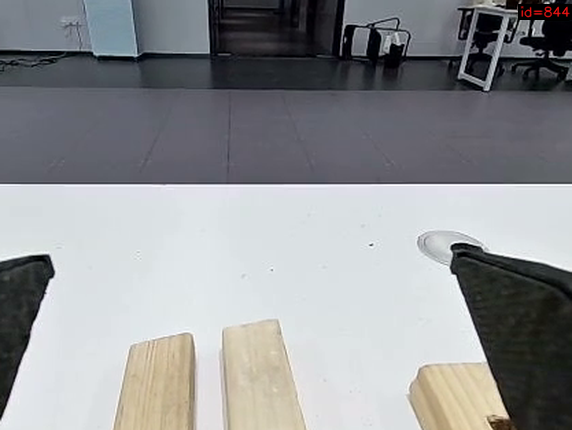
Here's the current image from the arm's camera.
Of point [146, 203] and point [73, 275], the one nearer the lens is point [73, 275].
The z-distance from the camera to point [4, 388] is 7.6 cm.
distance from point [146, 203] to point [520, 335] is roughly 42.9 cm
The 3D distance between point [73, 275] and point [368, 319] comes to 24.1 cm.
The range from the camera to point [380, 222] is 43.6 cm.
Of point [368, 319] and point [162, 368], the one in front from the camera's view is point [162, 368].
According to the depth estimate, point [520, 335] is 7.2 cm from the camera.
